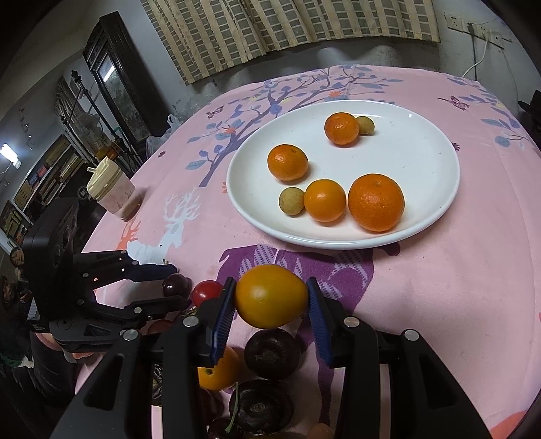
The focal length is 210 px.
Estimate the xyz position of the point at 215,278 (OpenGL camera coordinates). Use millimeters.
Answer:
(-55, -47, -193)

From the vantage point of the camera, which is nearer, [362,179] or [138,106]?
[362,179]

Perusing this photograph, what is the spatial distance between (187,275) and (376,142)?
272 mm

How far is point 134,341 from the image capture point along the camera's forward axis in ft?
0.196

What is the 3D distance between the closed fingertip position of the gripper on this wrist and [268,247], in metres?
0.065

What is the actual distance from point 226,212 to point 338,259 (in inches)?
5.53

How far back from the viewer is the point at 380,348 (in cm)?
6.5

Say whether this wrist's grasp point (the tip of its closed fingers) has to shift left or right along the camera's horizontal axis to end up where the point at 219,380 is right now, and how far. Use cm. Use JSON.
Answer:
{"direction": "left", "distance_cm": 3.4}

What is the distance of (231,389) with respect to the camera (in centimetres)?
12.3

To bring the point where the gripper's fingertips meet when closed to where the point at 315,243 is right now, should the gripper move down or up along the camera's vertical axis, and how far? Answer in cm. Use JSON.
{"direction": "up", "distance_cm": 2.7}

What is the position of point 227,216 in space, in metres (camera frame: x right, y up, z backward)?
(-0.051, 0.015, -0.234)

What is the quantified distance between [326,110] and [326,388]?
33.5 centimetres

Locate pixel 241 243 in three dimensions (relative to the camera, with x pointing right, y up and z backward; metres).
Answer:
(-0.030, -0.014, -0.204)

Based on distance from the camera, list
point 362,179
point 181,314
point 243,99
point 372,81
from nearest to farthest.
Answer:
point 362,179, point 181,314, point 372,81, point 243,99

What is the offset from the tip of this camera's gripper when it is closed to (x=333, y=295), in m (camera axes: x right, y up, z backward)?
(0.044, -0.012, -0.014)

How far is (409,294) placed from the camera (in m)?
0.120

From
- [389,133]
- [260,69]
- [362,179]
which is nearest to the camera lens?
[362,179]

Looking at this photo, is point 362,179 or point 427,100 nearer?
point 362,179

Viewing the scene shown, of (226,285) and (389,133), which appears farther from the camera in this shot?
(389,133)

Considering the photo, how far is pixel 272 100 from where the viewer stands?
1.367 feet

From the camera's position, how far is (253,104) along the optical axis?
439mm

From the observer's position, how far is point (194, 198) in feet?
0.939

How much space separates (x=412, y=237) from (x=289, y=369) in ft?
0.446

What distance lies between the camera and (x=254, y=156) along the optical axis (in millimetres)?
259

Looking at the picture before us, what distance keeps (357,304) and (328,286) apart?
0.027 metres

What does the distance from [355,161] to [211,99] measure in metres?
1.284

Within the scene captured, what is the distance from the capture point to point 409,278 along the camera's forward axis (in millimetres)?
127
